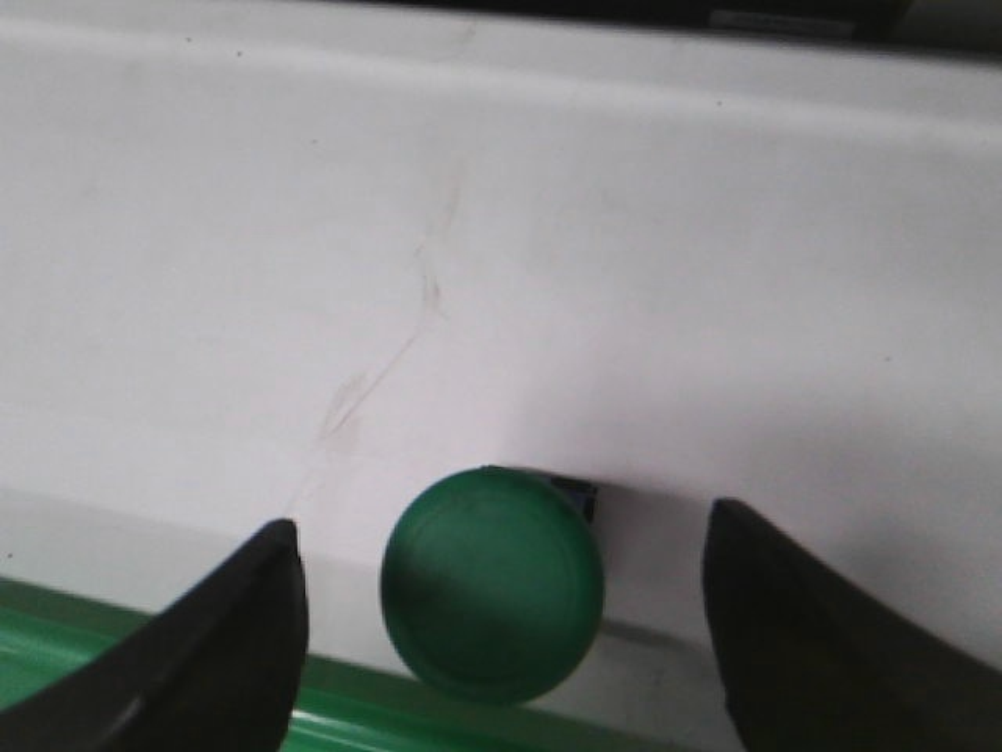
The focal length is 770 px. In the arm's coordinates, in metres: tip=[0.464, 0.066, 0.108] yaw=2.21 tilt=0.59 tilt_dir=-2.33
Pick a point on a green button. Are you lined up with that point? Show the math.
Green button: at (492, 563)
Where the gripper would land: (525, 565)
Error right in the image ≈ -0.006 m
Error up in the image ≈ 0.001 m
Image right, in the arm's axes = (cos(yaw), sin(yaw)) = (cos(2.21), sin(2.21)) = (-0.597, 0.803)
Image up, in the arm's axes = (-sin(yaw), cos(yaw)) = (-0.803, -0.597)
Move = error right * image right + error up * image up = -0.006 * (-0.597, 0.803) + 0.001 * (-0.803, -0.597) = (0.003, -0.005) m
Goal = tip + move = (0.464, 0.066) + (0.003, -0.005) = (0.467, 0.061) m
Length of the move = sqrt(0.003^2 + (-0.005)^2) = 0.006 m
Lined up (within 0.02 m)? 0.006 < 0.02, so yes
